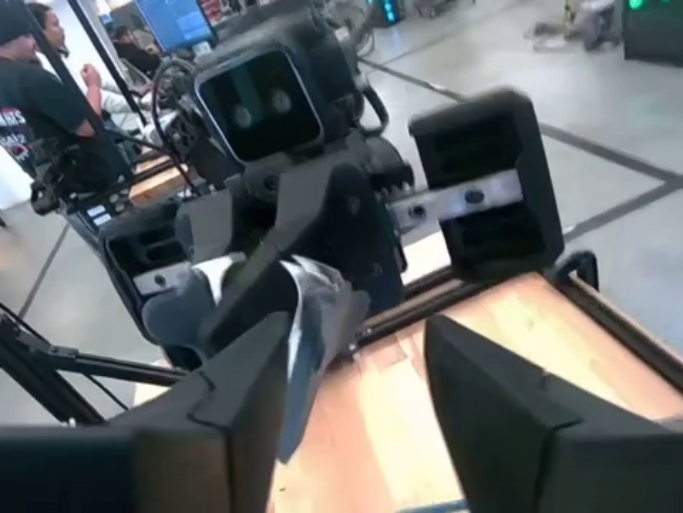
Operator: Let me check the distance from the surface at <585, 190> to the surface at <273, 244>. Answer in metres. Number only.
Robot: 2.50
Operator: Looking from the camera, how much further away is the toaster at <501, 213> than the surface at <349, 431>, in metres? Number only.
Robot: Not in view.
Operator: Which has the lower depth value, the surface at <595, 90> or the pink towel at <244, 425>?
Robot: No pink towel in this image.
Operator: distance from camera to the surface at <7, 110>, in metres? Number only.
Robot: 1.69
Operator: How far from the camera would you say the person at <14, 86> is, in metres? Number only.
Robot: 1.66
